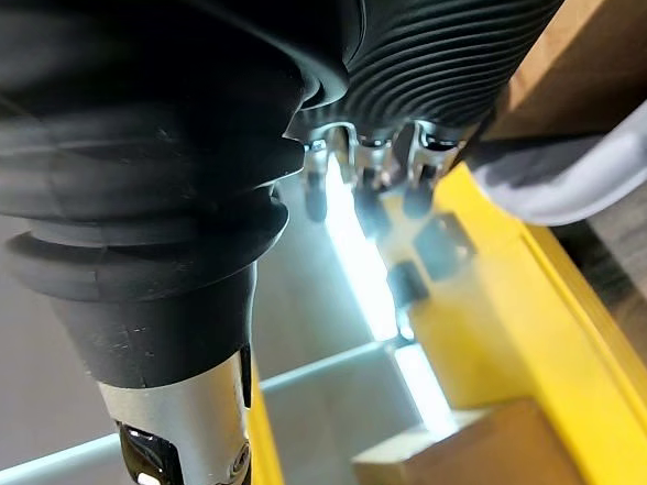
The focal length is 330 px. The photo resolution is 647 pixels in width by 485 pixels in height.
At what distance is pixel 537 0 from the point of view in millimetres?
73

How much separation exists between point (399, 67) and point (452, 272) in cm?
67.2

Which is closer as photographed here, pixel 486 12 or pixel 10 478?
pixel 486 12

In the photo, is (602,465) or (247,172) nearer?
(247,172)

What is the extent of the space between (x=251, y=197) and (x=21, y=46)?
0.039 meters

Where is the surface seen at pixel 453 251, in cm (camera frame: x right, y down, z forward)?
(26.7, 1.9, 68.4)

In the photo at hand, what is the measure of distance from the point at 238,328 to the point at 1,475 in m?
1.223

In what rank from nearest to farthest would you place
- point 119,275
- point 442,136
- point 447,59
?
point 119,275 → point 447,59 → point 442,136

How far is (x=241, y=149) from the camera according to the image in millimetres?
61

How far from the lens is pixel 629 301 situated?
0.600 metres

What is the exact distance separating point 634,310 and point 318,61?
0.785 meters

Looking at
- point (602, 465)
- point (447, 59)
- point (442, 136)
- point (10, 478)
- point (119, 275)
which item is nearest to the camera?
point (119, 275)

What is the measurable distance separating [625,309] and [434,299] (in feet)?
1.116

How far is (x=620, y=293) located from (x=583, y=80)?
0.575 metres

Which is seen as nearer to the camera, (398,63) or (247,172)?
(247,172)

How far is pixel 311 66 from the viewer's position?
0.221 feet

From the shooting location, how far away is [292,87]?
0.066m

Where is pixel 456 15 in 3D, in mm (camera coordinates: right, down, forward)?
(30, -51, 77)

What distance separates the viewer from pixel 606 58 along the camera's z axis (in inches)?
8.15

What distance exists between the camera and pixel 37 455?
84.9cm

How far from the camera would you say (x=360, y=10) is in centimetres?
6.8

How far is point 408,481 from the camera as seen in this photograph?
518 millimetres

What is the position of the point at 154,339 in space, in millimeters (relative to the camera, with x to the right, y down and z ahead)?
(-35, 20, 70)
